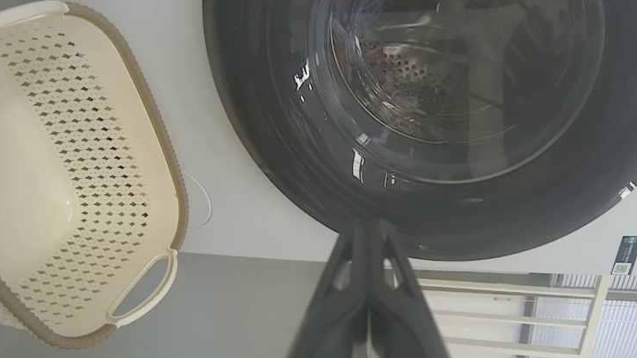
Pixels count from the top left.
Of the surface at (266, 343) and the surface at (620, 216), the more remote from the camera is the surface at (266, 343).
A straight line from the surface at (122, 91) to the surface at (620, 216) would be 0.550 meters long.
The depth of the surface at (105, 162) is 0.517 meters.
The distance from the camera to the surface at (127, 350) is 0.633 meters.
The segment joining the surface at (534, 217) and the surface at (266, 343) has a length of 0.816 meters.
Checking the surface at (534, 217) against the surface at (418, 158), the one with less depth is the surface at (534, 217).
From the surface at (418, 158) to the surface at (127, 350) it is 0.477 meters.
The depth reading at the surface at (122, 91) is 0.467 meters.
